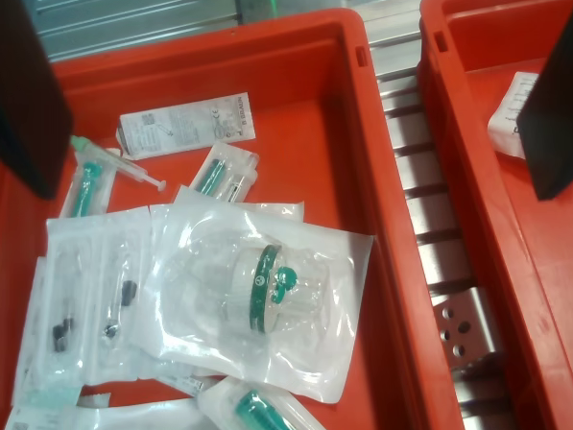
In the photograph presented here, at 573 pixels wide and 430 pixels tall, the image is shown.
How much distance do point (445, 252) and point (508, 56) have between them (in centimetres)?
18.1

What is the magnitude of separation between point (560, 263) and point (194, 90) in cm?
30.0

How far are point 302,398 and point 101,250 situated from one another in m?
0.18

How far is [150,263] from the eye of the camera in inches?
16.16

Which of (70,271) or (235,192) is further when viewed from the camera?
(235,192)

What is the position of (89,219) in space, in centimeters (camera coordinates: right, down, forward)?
(-14.7, 0.3, 43.7)

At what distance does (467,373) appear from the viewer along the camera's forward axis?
14.69 inches

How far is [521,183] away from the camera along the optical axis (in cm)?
43.1

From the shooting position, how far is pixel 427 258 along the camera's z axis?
0.42m

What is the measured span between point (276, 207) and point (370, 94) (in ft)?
0.35

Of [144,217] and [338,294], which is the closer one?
[338,294]

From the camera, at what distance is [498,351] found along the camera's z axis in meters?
0.34

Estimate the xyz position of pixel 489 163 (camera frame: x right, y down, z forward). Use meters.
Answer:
(0.122, -0.031, 0.357)

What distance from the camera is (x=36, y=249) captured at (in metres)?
0.45

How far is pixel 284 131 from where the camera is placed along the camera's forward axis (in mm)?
492

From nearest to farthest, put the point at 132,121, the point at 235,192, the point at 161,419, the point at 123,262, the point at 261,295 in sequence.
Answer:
the point at 261,295 < the point at 161,419 < the point at 123,262 < the point at 235,192 < the point at 132,121

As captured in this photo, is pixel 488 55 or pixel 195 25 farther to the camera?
pixel 195 25

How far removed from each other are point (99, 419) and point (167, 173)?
0.20 meters

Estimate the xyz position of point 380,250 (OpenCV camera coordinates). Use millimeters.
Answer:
(59, 22, 370)

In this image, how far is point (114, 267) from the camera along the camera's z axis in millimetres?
418

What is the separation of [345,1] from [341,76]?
0.372 ft

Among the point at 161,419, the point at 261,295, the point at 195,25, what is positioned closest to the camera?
the point at 261,295

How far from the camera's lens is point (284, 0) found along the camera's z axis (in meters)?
0.56
